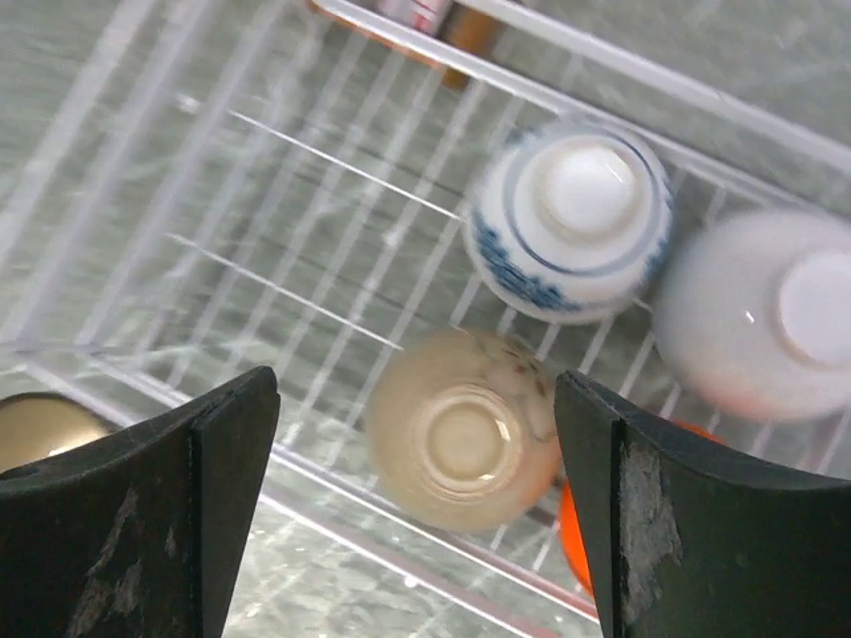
The separation between the fingertips and the blue-and-white bowl at (568, 225) measures 13.7 cm.
The distance from the fingertips to the cream-beige bowl at (466, 452) is 10.4 cm.
